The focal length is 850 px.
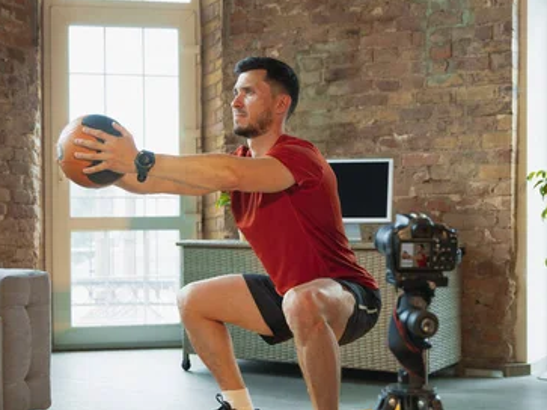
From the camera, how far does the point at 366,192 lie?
427cm

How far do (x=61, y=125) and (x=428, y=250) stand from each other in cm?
383

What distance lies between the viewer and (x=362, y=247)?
3.93m

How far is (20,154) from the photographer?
4788mm

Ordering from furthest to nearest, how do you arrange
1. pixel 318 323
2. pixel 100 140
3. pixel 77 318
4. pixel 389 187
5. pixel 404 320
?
pixel 77 318 > pixel 389 187 > pixel 318 323 > pixel 100 140 > pixel 404 320

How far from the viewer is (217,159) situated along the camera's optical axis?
2.10 meters

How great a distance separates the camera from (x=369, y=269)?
395 centimetres

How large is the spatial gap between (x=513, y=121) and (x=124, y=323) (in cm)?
253

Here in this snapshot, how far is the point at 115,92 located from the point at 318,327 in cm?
303

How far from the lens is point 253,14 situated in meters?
4.95

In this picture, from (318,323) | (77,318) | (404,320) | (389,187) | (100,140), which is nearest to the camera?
(404,320)

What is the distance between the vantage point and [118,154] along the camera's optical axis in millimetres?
1788

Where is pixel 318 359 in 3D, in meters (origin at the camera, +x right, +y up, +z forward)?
(0.13, -0.45, 2.46)

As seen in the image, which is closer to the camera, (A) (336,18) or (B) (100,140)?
(B) (100,140)

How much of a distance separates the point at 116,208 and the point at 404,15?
6.60 feet

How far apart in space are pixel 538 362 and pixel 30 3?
3.43 meters

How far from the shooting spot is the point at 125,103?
5.11 meters

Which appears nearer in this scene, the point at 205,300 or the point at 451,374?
the point at 205,300

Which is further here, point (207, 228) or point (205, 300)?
point (207, 228)

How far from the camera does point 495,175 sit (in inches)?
167

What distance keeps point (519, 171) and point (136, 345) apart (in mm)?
2436

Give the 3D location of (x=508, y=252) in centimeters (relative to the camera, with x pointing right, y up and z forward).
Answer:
(117, -24, 422)

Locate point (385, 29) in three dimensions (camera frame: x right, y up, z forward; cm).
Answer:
(59, 93, 454)
